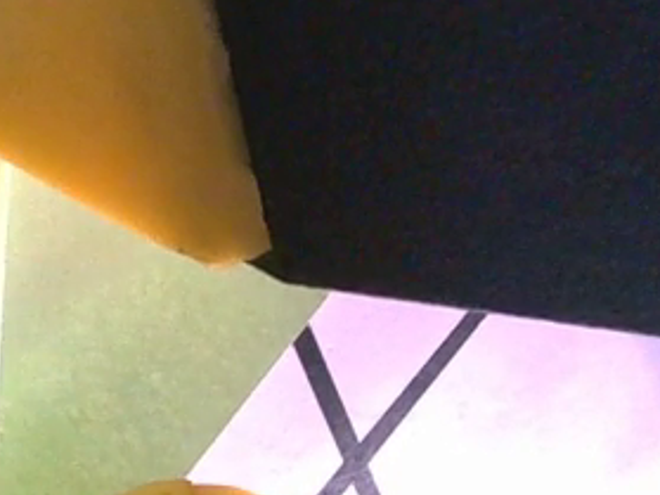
Prompt: Okay, pixel [124, 351] versus pixel [235, 17]: which one's closer to the camera?
Response: pixel [235, 17]

Prompt: Okay, pixel [500, 72] versus pixel [138, 413]: which one's closer to the camera?
Response: pixel [500, 72]

Prompt: Okay, pixel [568, 124] versus pixel [95, 484]: which one's closer to the camera?
Response: pixel [568, 124]

Prompt: I'm wondering how far pixel [235, 17] is from pixel [95, 484]. I need it in centimetres. Round it. Say it as you would aloud.
Response: six centimetres

Prompt: How far does pixel [296, 216] lie from the point of view of this shot, in centimetres? Round it. Say it as you would aloud.
Response: seven centimetres

Prompt: Distance between pixel [124, 351] and pixel [296, 216] please
I need it in centimetres. Round it. Say it as you would aloud.
Response: five centimetres

Prompt: Say how far pixel [138, 413] is from pixel [568, 124]. I need it in centimetres. Round it. Say it as you would aloud.
Response: seven centimetres

